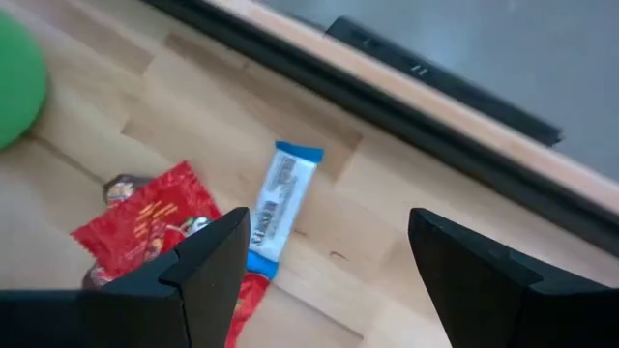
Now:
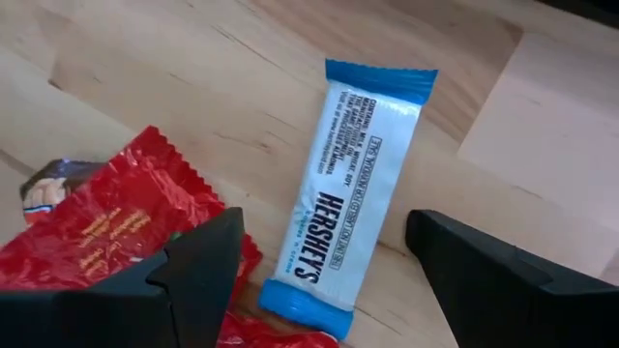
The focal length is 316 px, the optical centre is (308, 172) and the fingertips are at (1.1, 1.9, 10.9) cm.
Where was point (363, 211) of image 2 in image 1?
[286, 210]
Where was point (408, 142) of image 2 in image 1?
[310, 179]
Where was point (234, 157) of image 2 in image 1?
[224, 180]
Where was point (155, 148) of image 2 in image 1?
[184, 172]
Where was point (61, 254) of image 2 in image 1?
[124, 224]
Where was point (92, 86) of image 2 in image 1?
[148, 136]
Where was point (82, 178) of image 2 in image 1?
[142, 184]
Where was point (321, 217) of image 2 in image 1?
[266, 212]
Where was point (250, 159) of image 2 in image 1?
[232, 182]
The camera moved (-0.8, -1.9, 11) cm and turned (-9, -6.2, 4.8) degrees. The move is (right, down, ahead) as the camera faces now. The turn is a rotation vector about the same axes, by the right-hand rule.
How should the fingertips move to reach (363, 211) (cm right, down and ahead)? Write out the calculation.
Match in image 1: (286, 210)
Lens distortion: small
Corrected for the turn = (286, 210) rotated by (9, 6.2, -4.8) degrees = (321, 160)
Shift in y = 160 − 211 = -51 px
Pixels from centre = 160 − 172 = -12 px
Depth = (focal length × move down − pixels from centre × move ahead) ÷ shift = (316 × (-1.9) − (-12) × 11) ÷ (-51) = (-600.4 − (-132)) ÷ (-51) = -468.4 ÷ (-51) = 9.2 cm
Right of the camera = (x − centre x) × depth ÷ focal length = (363 − 308) × 9.2 ÷ 316 = 1.6 cm
Down from the camera = (y − centre y) × depth ÷ focal length = (211 − 172) × 9.2 ÷ 316 = 1.1 cm
Offset = (right, down, depth) − fingertips = (1.6, 1.1, 9.2) − (1.1, 1.9, 10.9) = (0.5, -0.8, -1.7) cm
Between the fingers? maybe
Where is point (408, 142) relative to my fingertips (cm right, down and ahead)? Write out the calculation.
Match in image 1: (310, 179)
Lens distortion: small
Corrected for the turn = (310, 179) rotated by (9, 6.2, -4.8) degrees = (343, 127)
Shift in x = 343 − 408 = -65 px
Pixels from centre = 343 − 308 = 35 px
Depth = (focal length × move right − pixels from centre × move ahead) ÷ shift = (316 × (-0.8) − 35 × 11) ÷ (-65) = (-252.8 − 385) ÷ (-65) = -637.8 ÷ (-65) = 9.8 cm
Right of the camera = (x − centre x) × depth ÷ focal length = (408 − 308) × 9.8 ÷ 316 = 3.1 cm
Down from the camera = (y − centre y) × depth ÷ focal length = (142 − 172) × 9.8 ÷ 316 = -0.9 cm
Offset = (right, down, depth) − fingertips = (3.1, -0.9, 9.8) − (1.1, 1.9, 10.9) = (2.0, -2.8, -1.1) cm
Between the fingers? no
